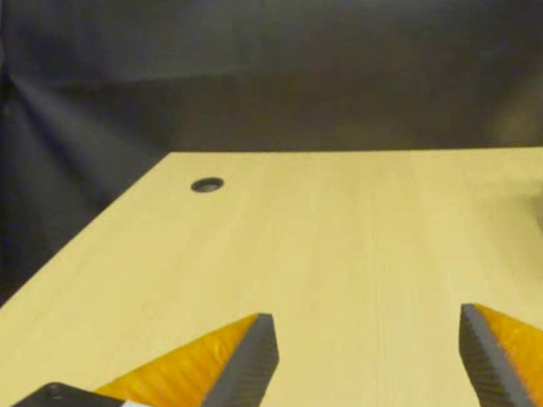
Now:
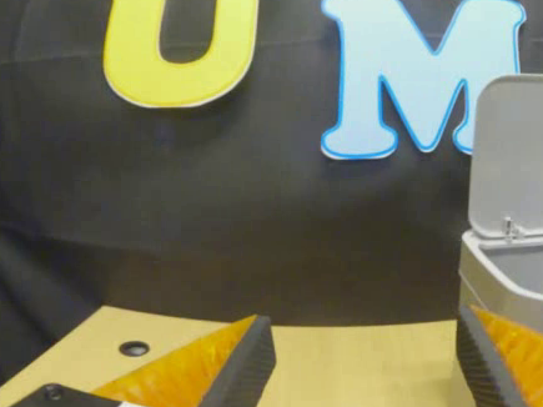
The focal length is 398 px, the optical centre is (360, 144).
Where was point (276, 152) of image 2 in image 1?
out of view
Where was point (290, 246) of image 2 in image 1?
[373, 60]
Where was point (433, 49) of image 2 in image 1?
out of view
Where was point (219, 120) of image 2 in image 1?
out of view
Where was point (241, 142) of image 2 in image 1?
out of view
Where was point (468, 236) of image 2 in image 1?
out of view
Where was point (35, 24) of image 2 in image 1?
out of view
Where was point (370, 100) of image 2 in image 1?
out of view
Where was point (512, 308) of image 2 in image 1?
out of view
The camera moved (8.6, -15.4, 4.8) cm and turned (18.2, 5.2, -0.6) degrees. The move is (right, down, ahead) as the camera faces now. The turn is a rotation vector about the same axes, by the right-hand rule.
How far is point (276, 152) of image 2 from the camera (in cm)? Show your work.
Match in image 1: out of view, so can't triangulate
Depth ~ 70.2 cm
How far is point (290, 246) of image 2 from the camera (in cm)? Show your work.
Match in image 1: (373, 60)
Lens distortion: too large to triangulate
Depth ~ 70.3 cm
